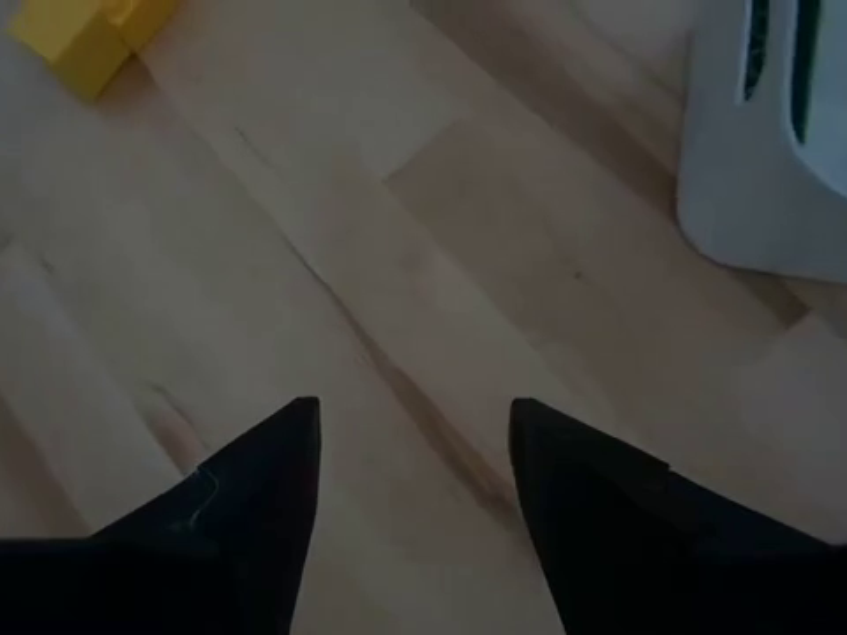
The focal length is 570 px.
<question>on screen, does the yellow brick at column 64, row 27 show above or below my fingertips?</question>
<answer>above</answer>
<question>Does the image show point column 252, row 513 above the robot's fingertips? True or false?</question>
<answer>false</answer>
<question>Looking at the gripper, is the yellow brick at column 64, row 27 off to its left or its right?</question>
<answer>left</answer>
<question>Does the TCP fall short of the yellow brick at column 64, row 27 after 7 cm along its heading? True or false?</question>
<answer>true</answer>
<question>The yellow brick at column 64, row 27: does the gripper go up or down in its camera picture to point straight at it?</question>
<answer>up</answer>
